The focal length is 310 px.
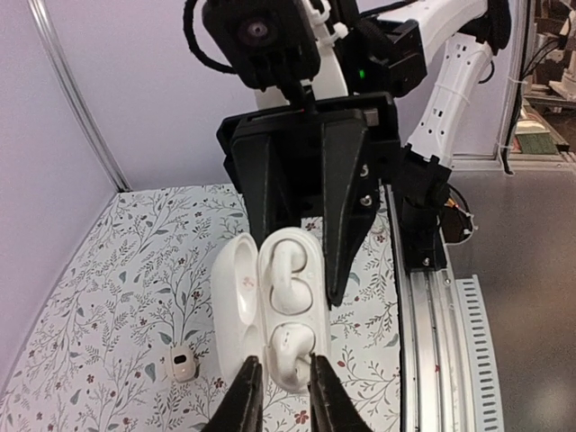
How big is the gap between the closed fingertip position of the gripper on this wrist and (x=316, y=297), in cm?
2.7

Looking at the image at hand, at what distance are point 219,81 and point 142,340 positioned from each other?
52.1 centimetres

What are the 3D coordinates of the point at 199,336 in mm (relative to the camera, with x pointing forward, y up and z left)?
(430, -189, 131)

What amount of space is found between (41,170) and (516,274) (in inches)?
38.53

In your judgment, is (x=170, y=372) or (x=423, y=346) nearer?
(x=423, y=346)

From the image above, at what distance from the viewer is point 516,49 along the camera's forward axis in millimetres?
420

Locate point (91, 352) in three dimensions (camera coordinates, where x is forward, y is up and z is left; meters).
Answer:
(0.425, -0.246, 0.339)

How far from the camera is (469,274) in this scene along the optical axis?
0.416 m

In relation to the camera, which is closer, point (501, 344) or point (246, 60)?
point (246, 60)

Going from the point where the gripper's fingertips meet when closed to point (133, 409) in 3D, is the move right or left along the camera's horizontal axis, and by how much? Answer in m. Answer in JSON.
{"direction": "left", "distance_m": 0.222}

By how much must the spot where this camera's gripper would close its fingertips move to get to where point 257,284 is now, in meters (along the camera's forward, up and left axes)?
(0.013, 0.026, 0.010)

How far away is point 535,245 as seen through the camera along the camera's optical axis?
0.415 m

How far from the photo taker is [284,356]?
9.9 cm

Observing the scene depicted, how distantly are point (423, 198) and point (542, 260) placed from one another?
261 mm

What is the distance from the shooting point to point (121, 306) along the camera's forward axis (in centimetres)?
49.3

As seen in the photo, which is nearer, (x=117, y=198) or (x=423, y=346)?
(x=423, y=346)

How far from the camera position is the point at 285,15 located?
0.095 metres

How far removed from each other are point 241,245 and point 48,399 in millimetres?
571

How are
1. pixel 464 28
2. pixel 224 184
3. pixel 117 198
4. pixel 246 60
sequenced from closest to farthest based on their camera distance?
pixel 246 60 → pixel 464 28 → pixel 224 184 → pixel 117 198

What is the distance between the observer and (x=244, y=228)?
1.926 feet

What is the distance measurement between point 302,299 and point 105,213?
788 mm

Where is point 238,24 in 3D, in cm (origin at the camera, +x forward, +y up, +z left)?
(9.7, 6.8, 1.7)

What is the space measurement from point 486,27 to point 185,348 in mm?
608

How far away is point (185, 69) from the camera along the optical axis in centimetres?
58.8

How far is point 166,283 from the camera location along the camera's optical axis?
20.32 inches

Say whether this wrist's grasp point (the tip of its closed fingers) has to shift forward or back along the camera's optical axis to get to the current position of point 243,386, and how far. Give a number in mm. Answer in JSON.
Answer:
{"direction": "back", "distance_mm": 21}

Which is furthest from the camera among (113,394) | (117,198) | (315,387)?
(117,198)
